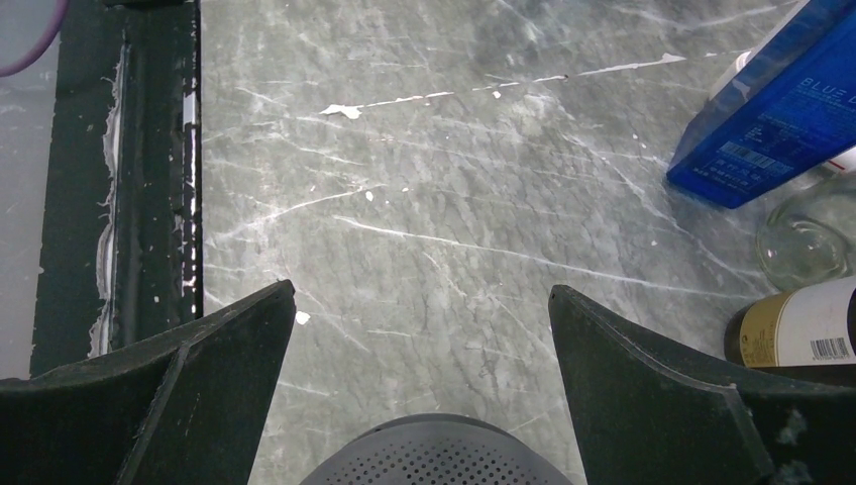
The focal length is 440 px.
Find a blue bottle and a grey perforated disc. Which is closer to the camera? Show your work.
Blue bottle: at (774, 125), depth ≈ 26.1 cm
Grey perforated disc: at (432, 452), depth ≈ 23.2 cm
Comparison: 23.2 < 26.1
Answer: grey perforated disc
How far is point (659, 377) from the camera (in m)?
0.074
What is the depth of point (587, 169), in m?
0.358
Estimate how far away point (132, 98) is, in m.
0.376
